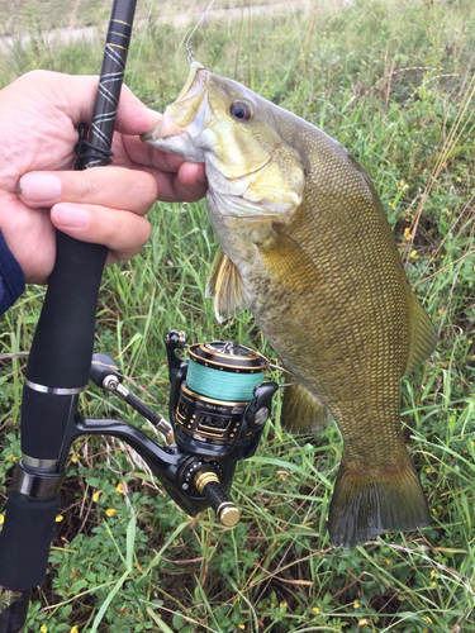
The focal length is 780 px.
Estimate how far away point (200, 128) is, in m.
0.436
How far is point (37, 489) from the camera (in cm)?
43.3
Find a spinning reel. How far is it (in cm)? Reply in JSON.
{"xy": [196, 419], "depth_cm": 47.0}
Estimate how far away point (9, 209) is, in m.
0.458
